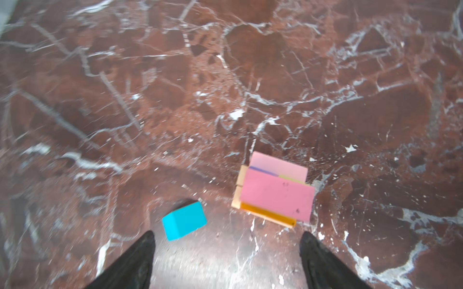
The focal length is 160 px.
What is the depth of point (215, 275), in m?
0.204
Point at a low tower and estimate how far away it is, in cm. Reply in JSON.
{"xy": [273, 185], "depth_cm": 14.8}
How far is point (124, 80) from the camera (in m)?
0.286
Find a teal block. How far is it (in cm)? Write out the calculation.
Position in the image: (184, 220)
Opposite edges: (164, 230), (203, 212)
Apparent size = √((203 - 164)² + (230 - 212)²) = 43 px
Real size ≈ 5.5 cm
Distance = focal length × real size / apparent size = 160 × 5.5 / 43 = 20.5 cm
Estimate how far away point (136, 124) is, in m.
0.265
